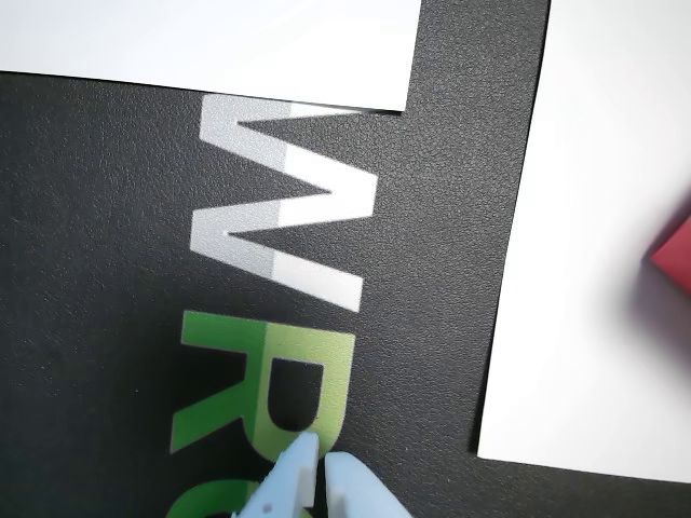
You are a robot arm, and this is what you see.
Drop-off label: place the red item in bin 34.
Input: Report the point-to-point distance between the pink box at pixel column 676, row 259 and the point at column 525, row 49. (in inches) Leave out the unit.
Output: 2.1
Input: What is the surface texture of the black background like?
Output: Finely grained, like leather
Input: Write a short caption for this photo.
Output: Gripper over a black lettered surface
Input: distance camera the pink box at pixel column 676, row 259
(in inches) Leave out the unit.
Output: 3.0
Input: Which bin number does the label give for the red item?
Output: Bin 34
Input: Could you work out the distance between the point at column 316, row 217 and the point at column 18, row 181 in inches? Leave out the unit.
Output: 2.5
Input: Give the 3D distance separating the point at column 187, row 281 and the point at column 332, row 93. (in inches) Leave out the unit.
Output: 1.9
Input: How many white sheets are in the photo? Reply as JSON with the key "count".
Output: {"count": 2}
